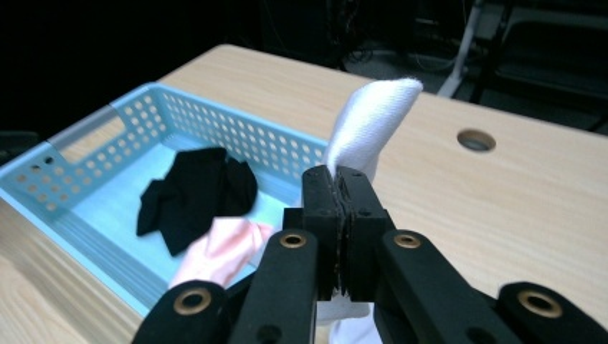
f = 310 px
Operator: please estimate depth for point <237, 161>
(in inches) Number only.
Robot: 15.1
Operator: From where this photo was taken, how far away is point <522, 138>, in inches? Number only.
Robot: 16.6
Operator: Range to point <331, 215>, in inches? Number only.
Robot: 3.1
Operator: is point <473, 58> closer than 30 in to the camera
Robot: No.
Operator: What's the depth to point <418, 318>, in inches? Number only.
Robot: 2.1
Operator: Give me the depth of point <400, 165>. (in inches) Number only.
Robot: 15.7
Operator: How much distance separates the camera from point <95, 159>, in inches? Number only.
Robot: 15.1
